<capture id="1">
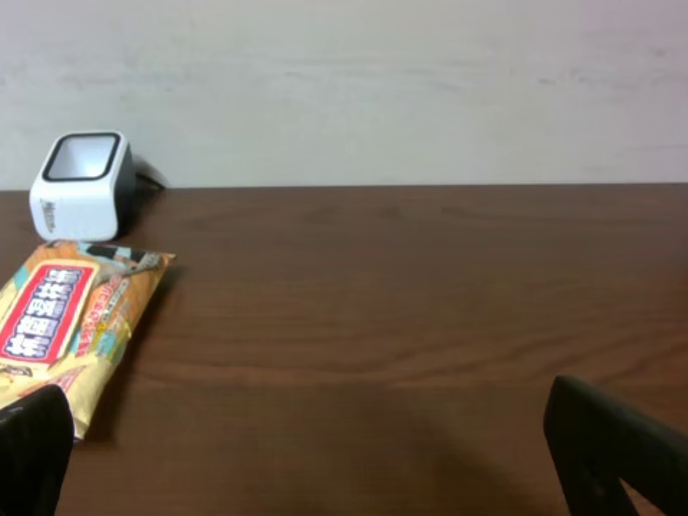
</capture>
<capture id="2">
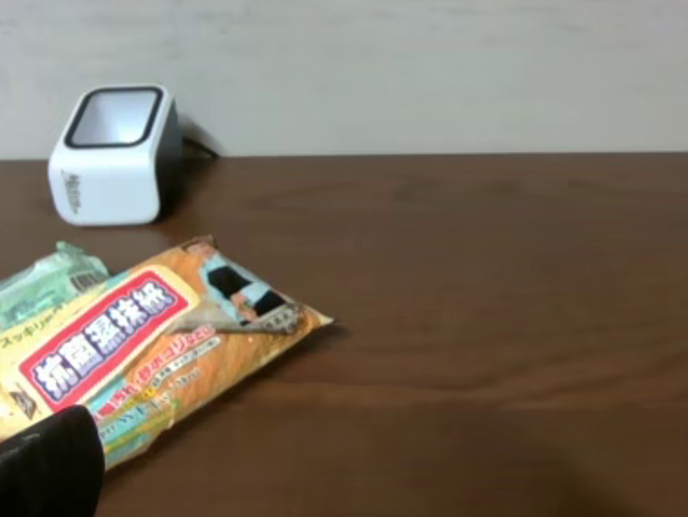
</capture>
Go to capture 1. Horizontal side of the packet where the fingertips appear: right
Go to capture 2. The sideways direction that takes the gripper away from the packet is right.
